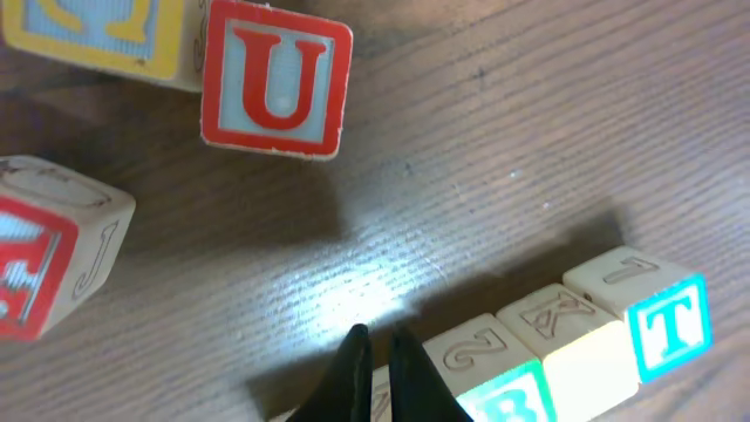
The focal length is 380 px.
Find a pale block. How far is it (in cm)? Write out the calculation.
Location: (577, 338)
Endpoints: (543, 366), (619, 320)
Span in pixels = √((619 − 543)² + (366 − 320)²) = 89 px
Physical span ≈ 2.8 cm
Distance = focal length × physical span ÷ span in pixels = 380 × 2.8 ÷ 89 = 12.0 cm
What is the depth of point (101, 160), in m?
0.10
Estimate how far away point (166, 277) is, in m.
0.11
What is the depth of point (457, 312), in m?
0.14
